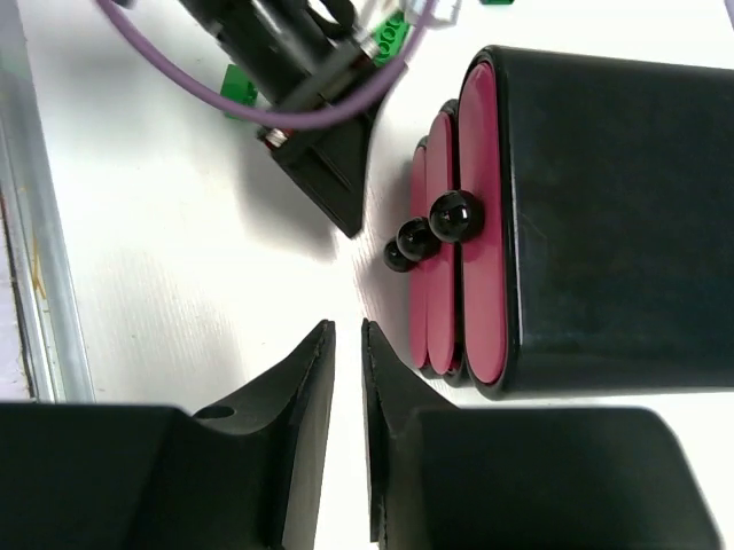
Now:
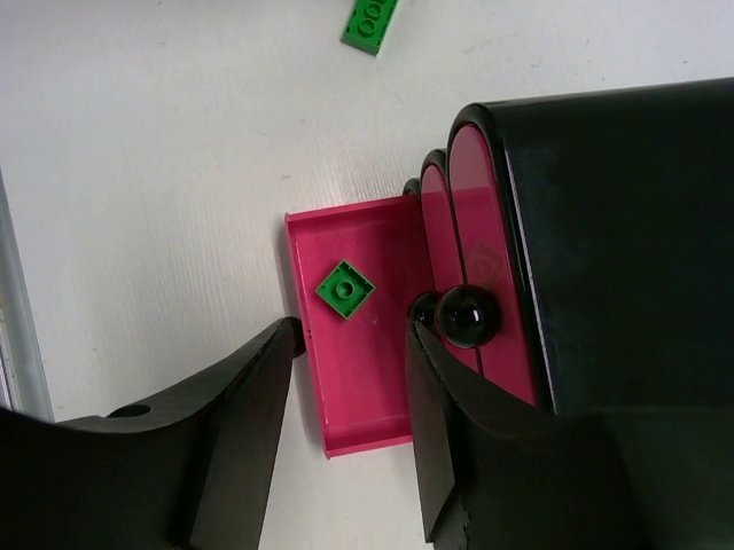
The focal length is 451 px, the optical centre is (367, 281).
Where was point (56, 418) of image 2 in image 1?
[95, 401]
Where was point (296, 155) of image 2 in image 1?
hidden
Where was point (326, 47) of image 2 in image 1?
hidden
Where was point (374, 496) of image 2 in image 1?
hidden
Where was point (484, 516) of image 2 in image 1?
on the gripper
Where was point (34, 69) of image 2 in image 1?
[82, 81]
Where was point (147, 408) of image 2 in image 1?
on the gripper
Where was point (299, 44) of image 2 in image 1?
hidden
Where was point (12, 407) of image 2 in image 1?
[53, 390]
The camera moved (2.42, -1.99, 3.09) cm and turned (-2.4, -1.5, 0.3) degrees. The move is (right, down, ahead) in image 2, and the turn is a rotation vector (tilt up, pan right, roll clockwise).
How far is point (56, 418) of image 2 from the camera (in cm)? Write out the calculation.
Same point in image 1: (95, 401)
Lens distortion: small
Corrected for the turn = (95, 401) rotated by (2.4, 1.5, -0.3) degrees = (114, 381)
Parallax in x = 114 - 56 = 58 px
Pixels from centre = 114 - 367 = -253 px
Depth = (focal length · move right - pixels from centre · move ahead) / parallax = (451 · 2.42 - (-253) · 3.09) / 58 = (1091.42 - (-781.77)) / 58 = 1873.19 / 58 = 32.3 cm
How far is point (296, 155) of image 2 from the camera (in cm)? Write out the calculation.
Same point in image 1: hidden, so can't triangulate
Depth by eye ≈ 35.9 cm
